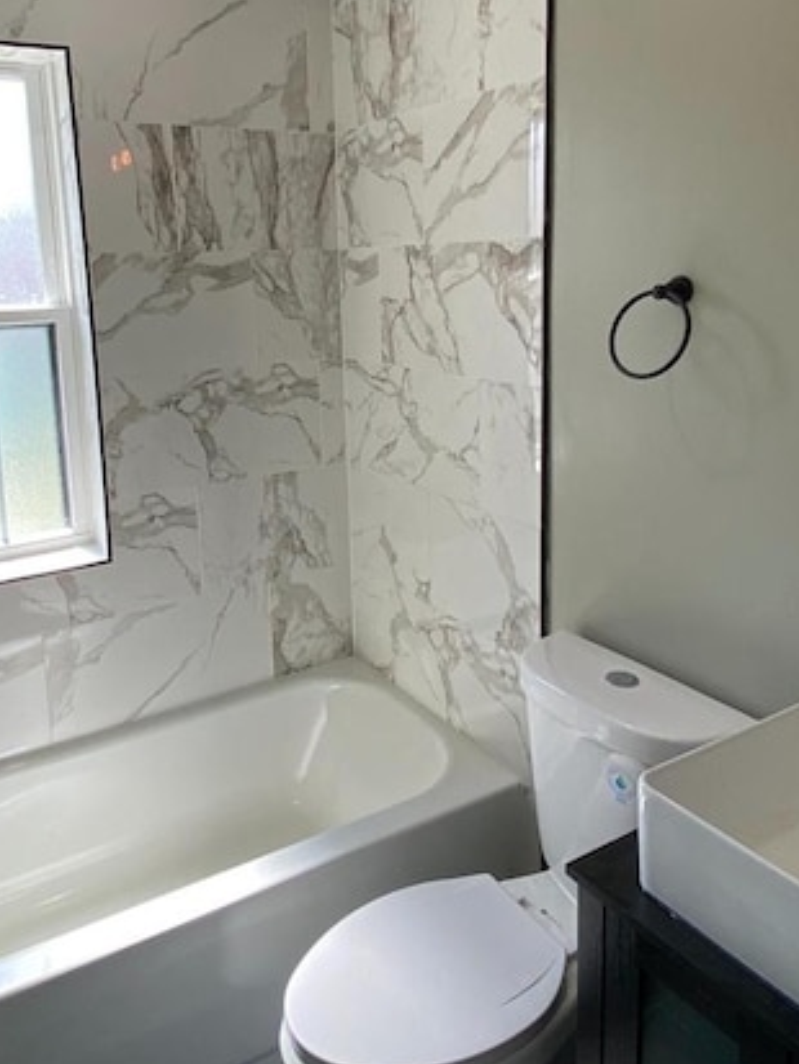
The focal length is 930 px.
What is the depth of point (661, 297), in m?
1.63
